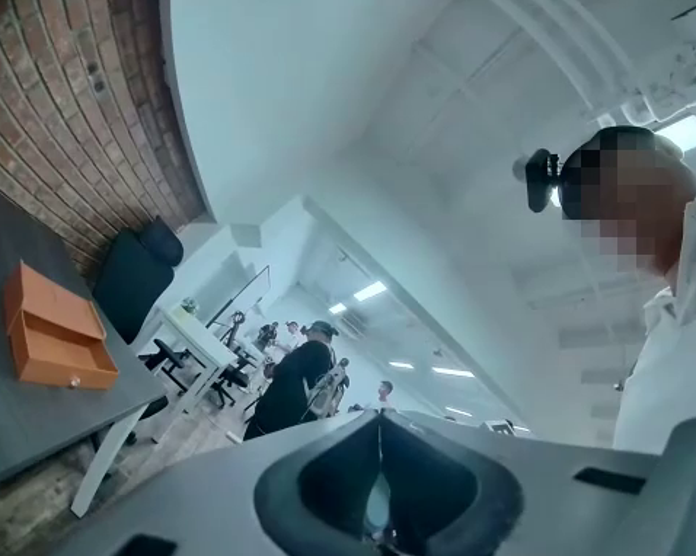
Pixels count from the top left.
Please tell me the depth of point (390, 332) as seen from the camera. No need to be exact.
4.8 m
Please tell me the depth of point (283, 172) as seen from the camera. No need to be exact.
1.6 m
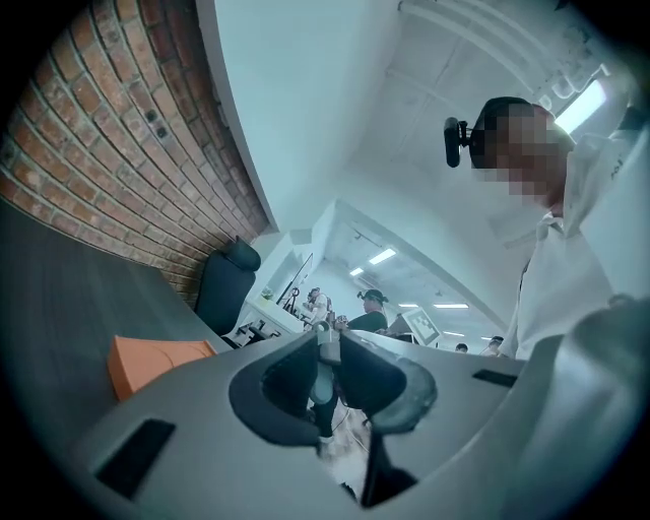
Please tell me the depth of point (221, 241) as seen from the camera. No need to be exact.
0.9 m
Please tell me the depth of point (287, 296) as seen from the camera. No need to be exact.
2.5 m
